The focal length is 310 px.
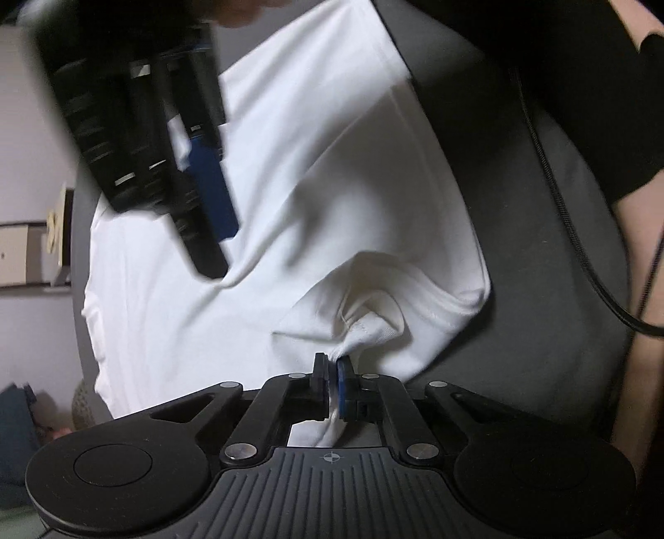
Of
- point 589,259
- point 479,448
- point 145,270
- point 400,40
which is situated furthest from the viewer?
point 145,270

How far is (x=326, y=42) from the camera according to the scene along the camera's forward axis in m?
0.175

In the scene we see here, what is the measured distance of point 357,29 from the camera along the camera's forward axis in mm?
164

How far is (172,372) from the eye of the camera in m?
0.279

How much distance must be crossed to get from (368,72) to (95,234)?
48.7 cm

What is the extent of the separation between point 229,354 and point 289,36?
26.4 cm

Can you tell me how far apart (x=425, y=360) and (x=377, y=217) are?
0.258 feet

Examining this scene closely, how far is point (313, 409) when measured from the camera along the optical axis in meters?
0.101

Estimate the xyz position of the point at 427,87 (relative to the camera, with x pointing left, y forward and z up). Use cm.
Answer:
(-5.6, 14.5, 11.8)

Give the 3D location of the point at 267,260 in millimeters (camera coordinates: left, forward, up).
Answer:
(42, 203, 20)

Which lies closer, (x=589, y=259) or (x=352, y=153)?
(x=589, y=259)

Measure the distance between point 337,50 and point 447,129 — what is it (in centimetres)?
10.6

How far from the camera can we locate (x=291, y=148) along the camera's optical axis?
7.54 inches

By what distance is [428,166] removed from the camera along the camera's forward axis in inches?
5.80

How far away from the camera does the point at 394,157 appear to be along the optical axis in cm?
15.6

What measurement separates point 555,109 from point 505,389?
149 millimetres

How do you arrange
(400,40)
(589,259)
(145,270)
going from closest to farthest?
(589,259) → (400,40) → (145,270)

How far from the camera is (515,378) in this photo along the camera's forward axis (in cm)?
13.0

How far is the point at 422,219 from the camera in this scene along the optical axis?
150 millimetres

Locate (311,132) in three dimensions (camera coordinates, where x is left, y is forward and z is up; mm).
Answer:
(12, 184, 103)

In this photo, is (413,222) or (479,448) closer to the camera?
(479,448)

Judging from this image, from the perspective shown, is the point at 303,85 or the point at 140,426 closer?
the point at 140,426

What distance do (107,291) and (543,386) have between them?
505 mm
